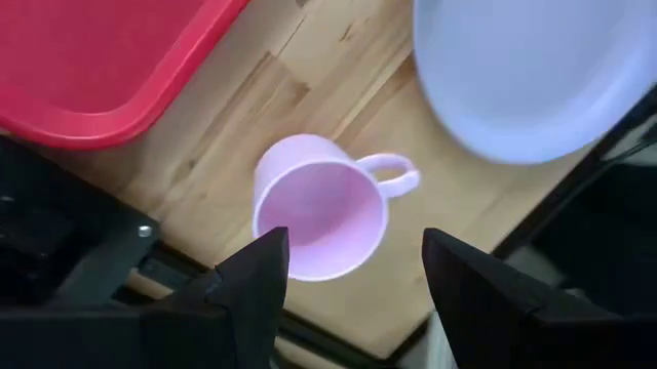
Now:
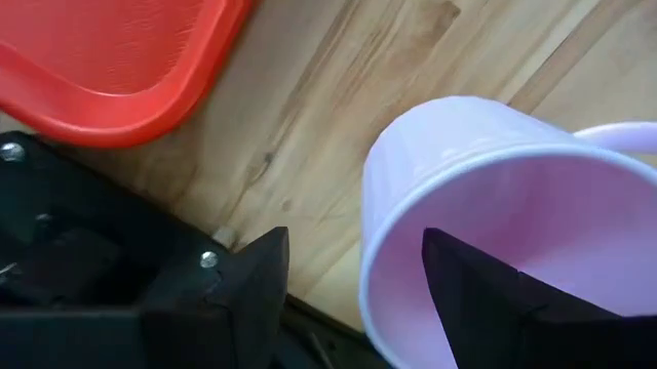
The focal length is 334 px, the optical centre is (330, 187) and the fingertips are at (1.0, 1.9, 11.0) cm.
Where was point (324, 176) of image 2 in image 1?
[230, 177]
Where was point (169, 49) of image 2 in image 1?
[133, 87]
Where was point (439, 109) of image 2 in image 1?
[295, 140]
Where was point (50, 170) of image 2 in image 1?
[19, 163]
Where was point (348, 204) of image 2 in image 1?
[244, 195]
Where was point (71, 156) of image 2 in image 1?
[43, 155]
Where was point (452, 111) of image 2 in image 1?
[303, 142]
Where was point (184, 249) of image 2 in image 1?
[121, 224]
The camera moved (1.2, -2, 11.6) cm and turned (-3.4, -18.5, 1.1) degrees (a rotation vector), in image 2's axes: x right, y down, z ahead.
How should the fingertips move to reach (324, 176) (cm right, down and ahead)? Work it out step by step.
In image 1: (230, 177)
Lens distortion: small, but the parallax is too slight for a reliable depth
Depth ≈ 18.5 cm
Right of the camera = (x − centre x) × depth ÷ focal length = (324 − 330) × 18.5 ÷ 334 = -0.3 cm
Down from the camera = (y − centre y) × depth ÷ focal length = (176 − 187) × 18.5 ÷ 334 = -0.6 cm
From the fingertips = (right, down, depth) − fingertips = (-0.3, -0.6, 18.5) − (1.0, 1.9, 11.0) = (-1.3, -2.5, 7.5) cm
Between the fingers? no
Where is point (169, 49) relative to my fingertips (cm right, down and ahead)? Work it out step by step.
In image 1: (133, 87)
Lens distortion: small
With the camera's turn undone = (133, 87) rotated by (3.4, 18.5, -1.1) degrees = (255, 81)
Shift in x = 255 − 169 = 86 px
Pixels from centre = 255 − 330 = -75 px
Depth = (focal length × move right − pixels from centre × move ahead) ÷ shift = (334 × 1.2 − (-75) × 11.6) ÷ 86 = (400.8 − (-870)) ÷ 86 = 1270.8 ÷ 86 = 14.8 cm
Right of the camera = (x − centre x) × depth ÷ focal length = (169 − 330) × 14.8 ÷ 334 = -7.1 cm
Down from the camera = (y − centre y) × depth ÷ focal length = (49 − 187) × 14.8 ÷ 334 = -6.1 cm
From the fingertips = (right, down, depth) − fingertips = (-7.1, -6.1, 14.8) − (1.0, 1.9, 11.0) = (-8.1, -8.0, 3.8) cm
Between the fingers? no
